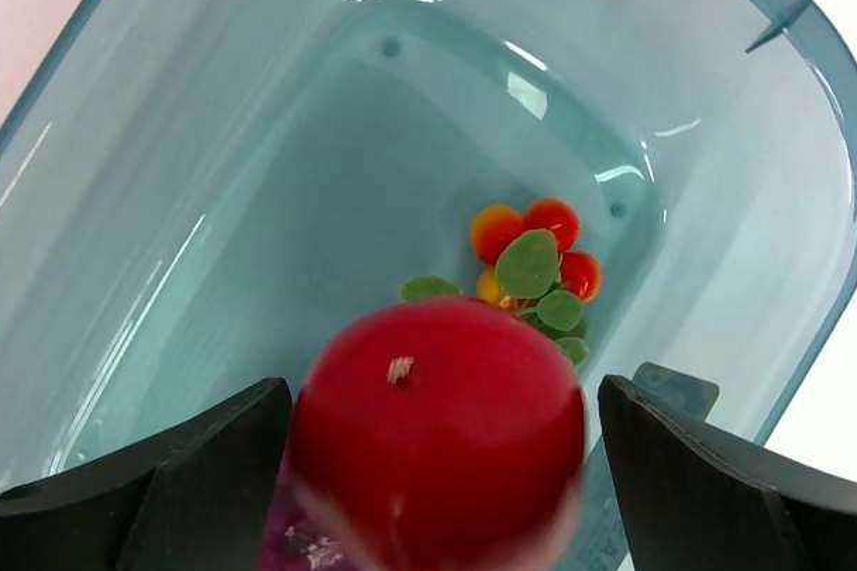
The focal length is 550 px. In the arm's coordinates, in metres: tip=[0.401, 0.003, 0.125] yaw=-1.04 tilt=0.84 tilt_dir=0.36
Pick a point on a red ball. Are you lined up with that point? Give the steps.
Red ball: pixel (436, 446)
Going straight down, the gripper lands at: (442, 391)
Gap right in the image ≈ -0.006 m
Gap up in the image ≈ -0.007 m
Image right, in the arm's axes = (cos(yaw), sin(yaw)) = (cos(-1.04), sin(-1.04)) = (0.506, -0.862)
Image up, in the arm's axes = (-sin(yaw), cos(yaw)) = (0.862, 0.506)
Move = gap right × image right + gap up × image up = -0.006 × (0.506, -0.862) + (-0.007) × (0.862, 0.506) = (-0.009, 0.002) m
Goal = tip + move = (0.401, 0.003) + (-0.009, 0.002) = (0.392, 0.005) m
Distance to move = √((-0.009)² + 0.002²) = 0.009 m
Lined up (within 0.02 m)? 0.009 < 0.02, so yes
